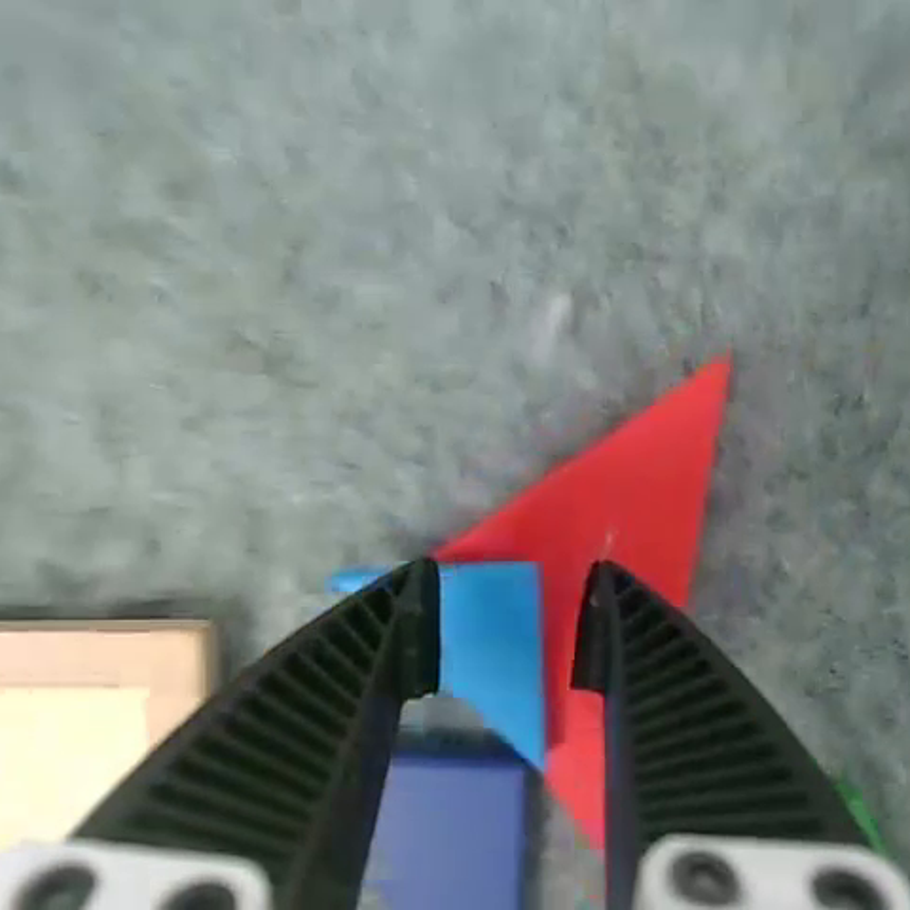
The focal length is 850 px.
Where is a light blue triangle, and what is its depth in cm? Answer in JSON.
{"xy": [490, 598], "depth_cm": 15.2}
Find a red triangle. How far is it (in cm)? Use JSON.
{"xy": [624, 503], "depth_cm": 15.8}
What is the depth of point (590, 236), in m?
0.165
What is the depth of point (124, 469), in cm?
16.1
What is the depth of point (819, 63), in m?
0.168
